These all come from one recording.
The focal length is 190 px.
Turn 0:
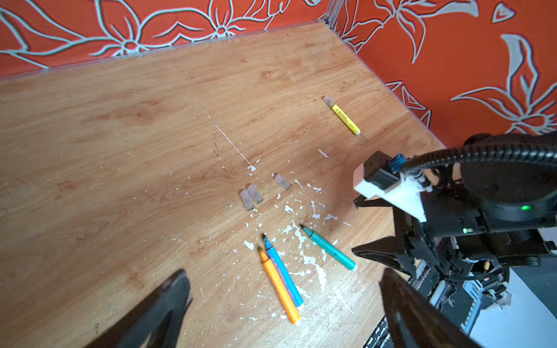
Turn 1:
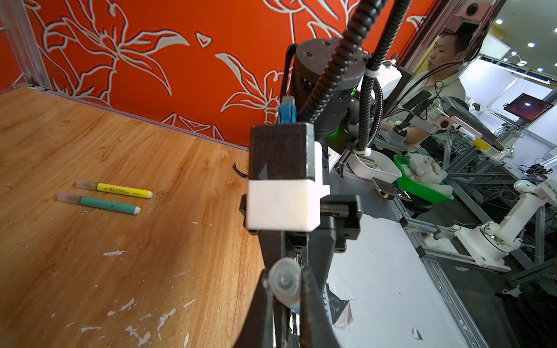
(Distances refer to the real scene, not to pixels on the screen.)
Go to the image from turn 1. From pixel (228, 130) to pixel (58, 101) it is 455 mm.
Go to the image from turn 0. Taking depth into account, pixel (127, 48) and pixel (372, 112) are 654 mm apart.
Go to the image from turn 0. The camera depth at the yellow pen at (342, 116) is 525 mm.
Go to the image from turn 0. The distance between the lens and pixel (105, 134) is 360 mm.
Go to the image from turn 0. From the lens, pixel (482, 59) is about 516 mm away.
